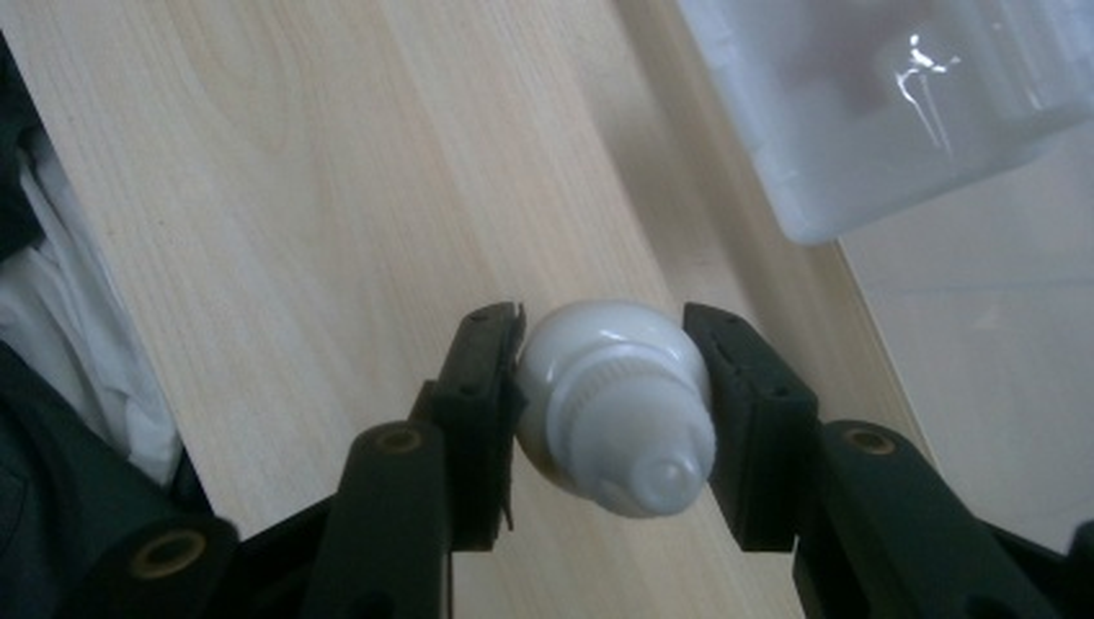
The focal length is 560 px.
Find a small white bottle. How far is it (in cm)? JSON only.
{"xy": [612, 432], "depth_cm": 7.1}
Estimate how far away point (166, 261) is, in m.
0.173
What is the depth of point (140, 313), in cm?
17.2
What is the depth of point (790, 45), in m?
0.119
